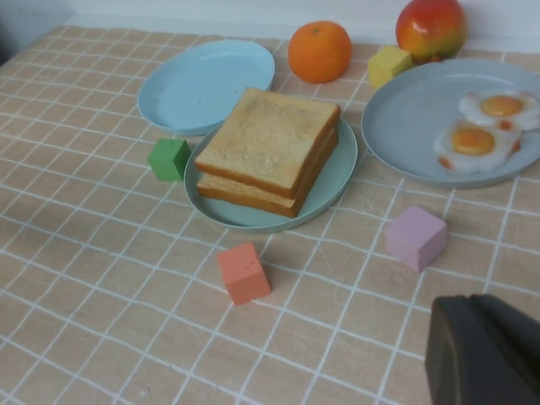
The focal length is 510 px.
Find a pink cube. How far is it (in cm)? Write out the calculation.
Pixel: (416, 237)
Edges: (395, 257), (436, 216)
Apparent size = √((436 − 395)² + (257 − 216)²) = 58 px
Physical size ≈ 4.8 cm
Depth = focal length × physical size / apparent size = 510 × 4.8 / 58 = 42.2 cm
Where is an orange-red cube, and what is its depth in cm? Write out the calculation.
Pixel: (244, 273)
Edges: (232, 247), (252, 300)
Apparent size = √((252 − 232)² + (300 − 247)²) = 57 px
Physical size ≈ 4.9 cm
Depth = focal length × physical size / apparent size = 510 × 4.9 / 57 = 43.8 cm
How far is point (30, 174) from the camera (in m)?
0.652
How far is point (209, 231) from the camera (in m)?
0.513
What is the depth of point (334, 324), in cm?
41.3
